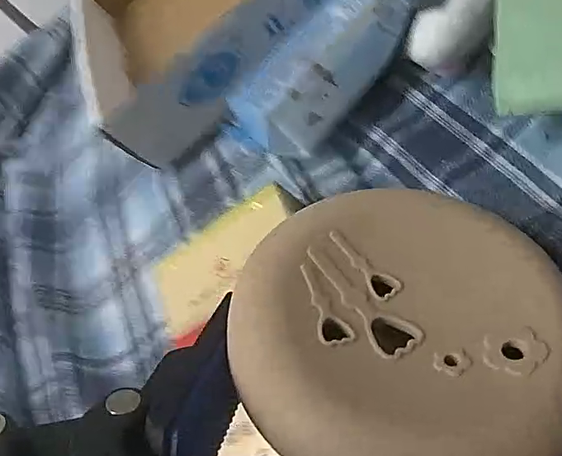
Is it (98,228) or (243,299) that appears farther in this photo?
(98,228)

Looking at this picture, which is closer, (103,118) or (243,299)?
(243,299)

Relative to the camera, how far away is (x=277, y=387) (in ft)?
0.299

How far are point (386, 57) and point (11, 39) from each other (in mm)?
1681

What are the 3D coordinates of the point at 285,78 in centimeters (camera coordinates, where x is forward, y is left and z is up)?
(16.2, 0.0, 4.8)

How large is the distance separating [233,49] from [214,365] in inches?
5.42

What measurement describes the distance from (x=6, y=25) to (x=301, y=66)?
1.658 m

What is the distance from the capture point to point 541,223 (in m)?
0.130

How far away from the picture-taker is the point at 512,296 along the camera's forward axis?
0.097m

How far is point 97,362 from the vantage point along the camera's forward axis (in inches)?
8.12

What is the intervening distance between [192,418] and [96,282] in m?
0.162

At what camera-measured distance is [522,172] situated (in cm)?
14.0

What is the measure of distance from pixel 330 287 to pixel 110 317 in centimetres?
14.7

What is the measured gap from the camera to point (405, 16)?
0.160 metres

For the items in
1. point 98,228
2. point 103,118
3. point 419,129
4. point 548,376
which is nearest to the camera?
point 548,376

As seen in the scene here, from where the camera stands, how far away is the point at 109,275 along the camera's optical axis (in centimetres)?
22.9

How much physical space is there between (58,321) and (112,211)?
6.2cm

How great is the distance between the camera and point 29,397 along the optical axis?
0.229m

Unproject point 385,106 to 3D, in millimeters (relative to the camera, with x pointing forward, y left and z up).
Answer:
(179, -38, 44)

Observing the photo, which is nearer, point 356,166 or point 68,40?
point 356,166

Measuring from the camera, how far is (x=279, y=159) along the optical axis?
0.617ft

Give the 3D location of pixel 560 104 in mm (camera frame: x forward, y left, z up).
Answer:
(115, -72, 32)

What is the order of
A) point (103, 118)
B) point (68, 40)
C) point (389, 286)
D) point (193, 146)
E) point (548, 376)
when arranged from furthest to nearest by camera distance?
point (68, 40) > point (193, 146) > point (103, 118) > point (389, 286) > point (548, 376)
